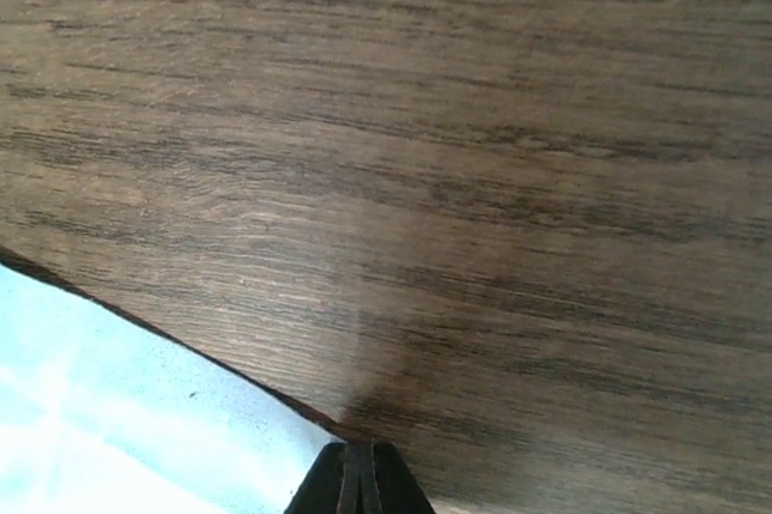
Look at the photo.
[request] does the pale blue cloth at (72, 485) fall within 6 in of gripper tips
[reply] Yes
